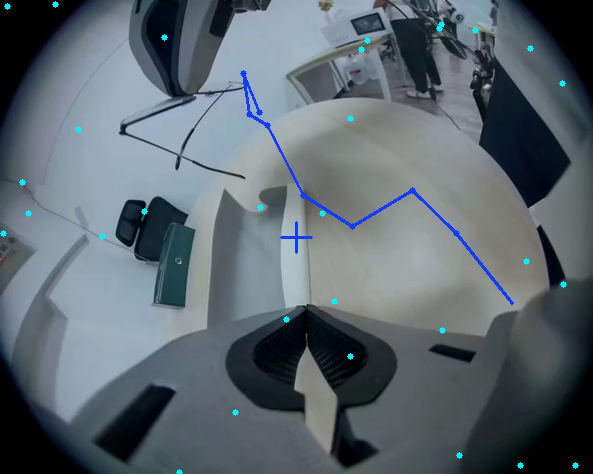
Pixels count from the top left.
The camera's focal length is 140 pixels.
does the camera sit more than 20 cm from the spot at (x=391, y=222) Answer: no
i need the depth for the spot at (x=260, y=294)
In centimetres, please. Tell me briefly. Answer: Estimated at 15.1 cm.
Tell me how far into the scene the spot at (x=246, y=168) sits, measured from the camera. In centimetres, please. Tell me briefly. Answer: Approximately 31.8 cm.
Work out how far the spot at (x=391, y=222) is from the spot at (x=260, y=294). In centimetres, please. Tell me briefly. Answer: Approximately 15.1 cm.
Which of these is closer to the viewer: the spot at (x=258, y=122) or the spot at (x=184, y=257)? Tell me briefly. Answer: The spot at (x=184, y=257) is in front.
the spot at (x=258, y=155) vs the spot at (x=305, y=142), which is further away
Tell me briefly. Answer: The spot at (x=258, y=155) lies farther out.
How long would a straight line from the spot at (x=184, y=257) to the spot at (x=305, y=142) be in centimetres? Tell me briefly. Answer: I get 42.9 cm.
